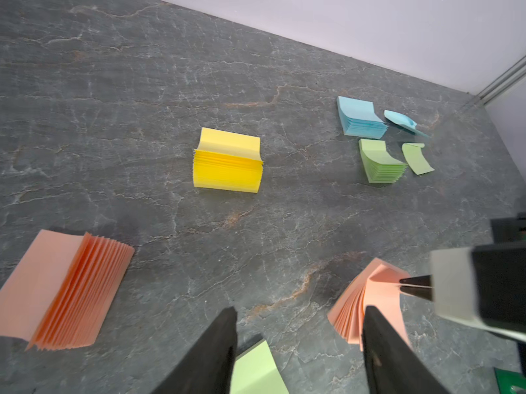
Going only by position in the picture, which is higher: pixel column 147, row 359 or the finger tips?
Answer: the finger tips
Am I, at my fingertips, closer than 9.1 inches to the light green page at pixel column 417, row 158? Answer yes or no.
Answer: no
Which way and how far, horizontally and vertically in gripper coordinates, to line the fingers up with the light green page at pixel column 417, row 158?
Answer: right: 9.2 inches; down: 1.8 inches
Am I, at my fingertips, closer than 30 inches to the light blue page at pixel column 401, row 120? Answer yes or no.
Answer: yes
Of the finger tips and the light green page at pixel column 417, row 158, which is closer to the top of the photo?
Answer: the light green page at pixel column 417, row 158
